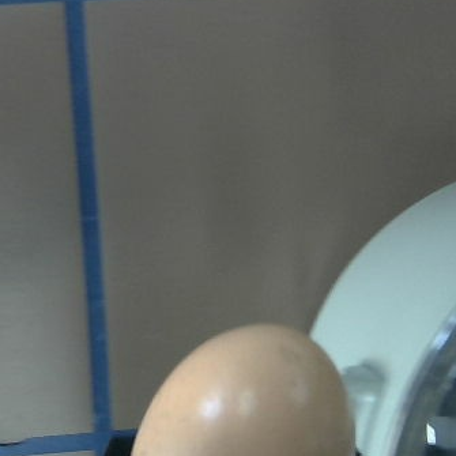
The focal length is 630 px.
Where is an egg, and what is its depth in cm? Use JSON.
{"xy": [245, 452], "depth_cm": 12.4}
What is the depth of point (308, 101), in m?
0.328
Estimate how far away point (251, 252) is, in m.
0.335
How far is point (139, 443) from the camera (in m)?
0.138
